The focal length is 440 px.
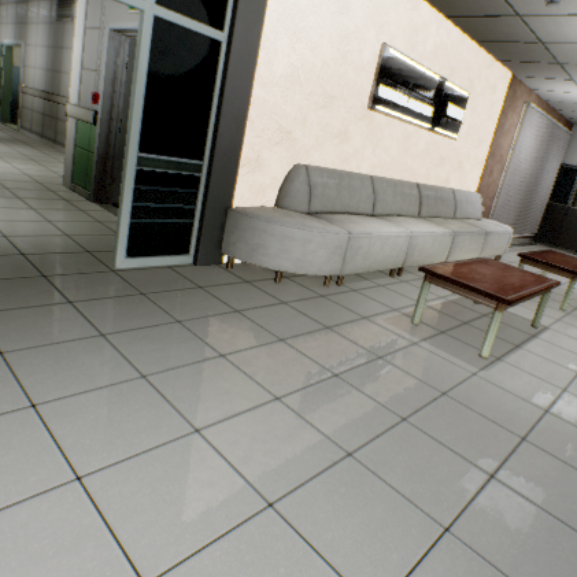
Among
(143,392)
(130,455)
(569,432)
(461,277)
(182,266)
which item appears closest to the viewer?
(130,455)

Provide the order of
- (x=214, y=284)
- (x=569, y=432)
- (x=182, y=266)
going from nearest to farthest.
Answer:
(x=569, y=432), (x=214, y=284), (x=182, y=266)

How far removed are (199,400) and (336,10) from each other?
398 centimetres

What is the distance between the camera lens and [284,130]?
14.2 feet

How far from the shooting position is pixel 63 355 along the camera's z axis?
95.8 inches

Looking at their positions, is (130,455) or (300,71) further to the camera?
(300,71)

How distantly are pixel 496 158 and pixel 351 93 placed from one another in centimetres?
489

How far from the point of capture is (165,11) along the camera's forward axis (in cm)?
318

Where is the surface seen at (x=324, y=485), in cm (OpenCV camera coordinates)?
(15, 81, 189)

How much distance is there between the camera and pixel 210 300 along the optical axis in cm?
349

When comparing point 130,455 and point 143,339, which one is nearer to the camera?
point 130,455

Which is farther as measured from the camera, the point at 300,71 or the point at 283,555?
the point at 300,71

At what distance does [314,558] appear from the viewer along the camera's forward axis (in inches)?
62.1

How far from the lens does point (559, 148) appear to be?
34.3 feet

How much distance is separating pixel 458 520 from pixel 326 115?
4011mm

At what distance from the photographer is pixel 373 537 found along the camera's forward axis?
1.70m

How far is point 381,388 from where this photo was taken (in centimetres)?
272

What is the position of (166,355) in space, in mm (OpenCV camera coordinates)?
(-692, 373, 2622)

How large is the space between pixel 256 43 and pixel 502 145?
644 centimetres

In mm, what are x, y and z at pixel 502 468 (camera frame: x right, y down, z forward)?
(1075, 889, 2212)

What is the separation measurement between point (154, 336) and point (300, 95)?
9.40ft

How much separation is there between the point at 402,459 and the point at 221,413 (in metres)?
0.90

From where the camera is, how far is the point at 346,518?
176 centimetres
